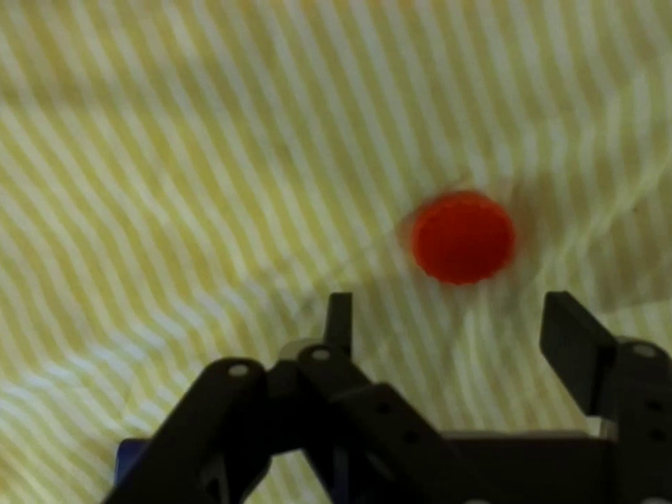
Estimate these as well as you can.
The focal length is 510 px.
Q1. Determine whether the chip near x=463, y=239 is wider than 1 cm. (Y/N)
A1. Y

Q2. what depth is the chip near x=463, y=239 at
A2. Estimated at 15.8 cm.

